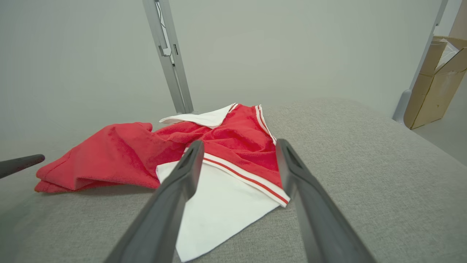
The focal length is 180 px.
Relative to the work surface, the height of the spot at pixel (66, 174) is 2.8 cm.
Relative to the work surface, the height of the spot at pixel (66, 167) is 3.2 cm.
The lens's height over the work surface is 19.2 cm.
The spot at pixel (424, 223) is 0.0 cm above the work surface.
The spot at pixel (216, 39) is 12.3 cm above the work surface.
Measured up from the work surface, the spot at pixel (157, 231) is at 13.6 cm.
